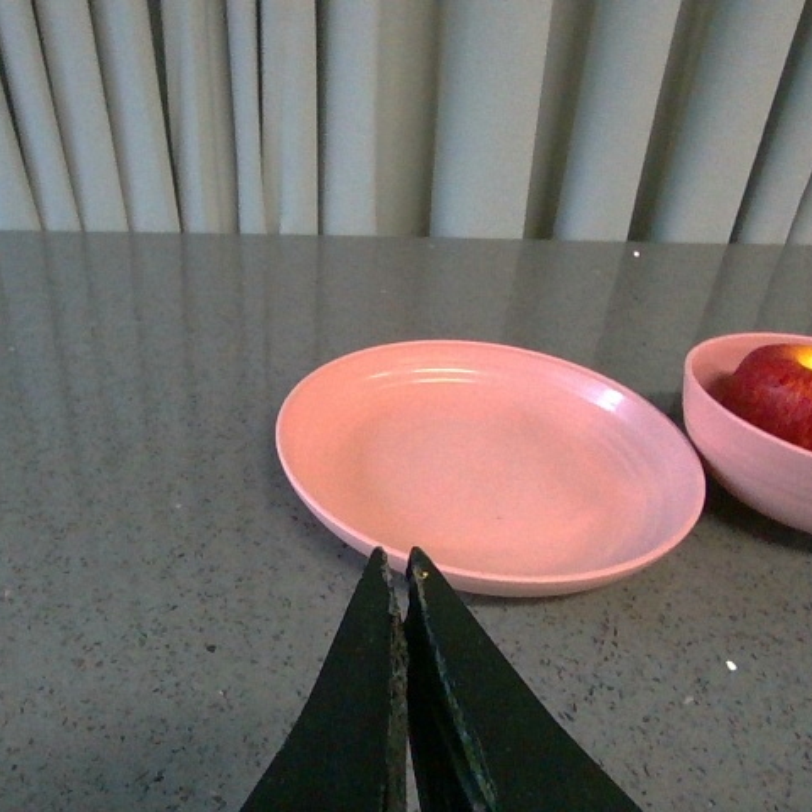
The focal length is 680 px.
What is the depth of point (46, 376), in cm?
41.6
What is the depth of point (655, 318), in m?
0.518
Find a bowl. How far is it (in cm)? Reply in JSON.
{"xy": [782, 472], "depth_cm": 26.5}
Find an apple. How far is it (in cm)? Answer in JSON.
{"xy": [807, 393], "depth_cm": 28.8}
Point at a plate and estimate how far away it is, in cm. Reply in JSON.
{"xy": [491, 466], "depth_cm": 33.1}
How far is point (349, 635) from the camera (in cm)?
7.8
